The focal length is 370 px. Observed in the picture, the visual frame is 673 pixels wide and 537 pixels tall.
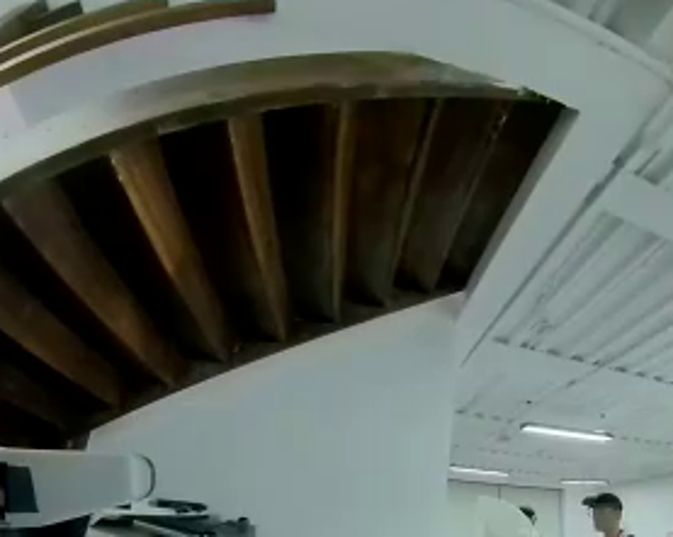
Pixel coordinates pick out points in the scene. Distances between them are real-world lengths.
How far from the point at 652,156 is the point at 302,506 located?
7.373 ft

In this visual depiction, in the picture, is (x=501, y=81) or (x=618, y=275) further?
(x=618, y=275)

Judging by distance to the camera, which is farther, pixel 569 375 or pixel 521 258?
pixel 569 375

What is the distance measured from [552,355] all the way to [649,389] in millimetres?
1235

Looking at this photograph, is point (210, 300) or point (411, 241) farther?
point (411, 241)

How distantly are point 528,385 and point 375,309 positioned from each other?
2.141 meters

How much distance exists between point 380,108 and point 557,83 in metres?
0.541

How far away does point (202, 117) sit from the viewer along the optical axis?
0.899 m

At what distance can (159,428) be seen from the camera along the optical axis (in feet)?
5.576

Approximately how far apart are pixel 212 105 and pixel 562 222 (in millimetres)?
1301

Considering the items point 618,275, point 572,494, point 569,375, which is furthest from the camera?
point 572,494

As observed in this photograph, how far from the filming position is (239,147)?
40.55 inches

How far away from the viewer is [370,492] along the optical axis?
1.584 meters

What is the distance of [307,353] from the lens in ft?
6.310

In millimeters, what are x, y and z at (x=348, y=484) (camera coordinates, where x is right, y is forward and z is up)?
(2, 1592, -1014)

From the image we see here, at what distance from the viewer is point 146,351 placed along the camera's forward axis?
1.543 meters

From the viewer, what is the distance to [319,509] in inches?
59.86

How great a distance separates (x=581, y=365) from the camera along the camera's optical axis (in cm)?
254.6

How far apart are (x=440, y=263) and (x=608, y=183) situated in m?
0.891

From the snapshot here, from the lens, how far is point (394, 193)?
4.600ft

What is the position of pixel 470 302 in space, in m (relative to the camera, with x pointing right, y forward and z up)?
(0.736, 1.990, -0.169)

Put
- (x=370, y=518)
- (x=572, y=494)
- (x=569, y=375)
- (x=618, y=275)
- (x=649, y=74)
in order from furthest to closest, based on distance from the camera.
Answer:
1. (x=572, y=494)
2. (x=569, y=375)
3. (x=618, y=275)
4. (x=370, y=518)
5. (x=649, y=74)

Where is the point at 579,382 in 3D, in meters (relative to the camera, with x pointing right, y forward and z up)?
(2.174, 2.722, -0.953)
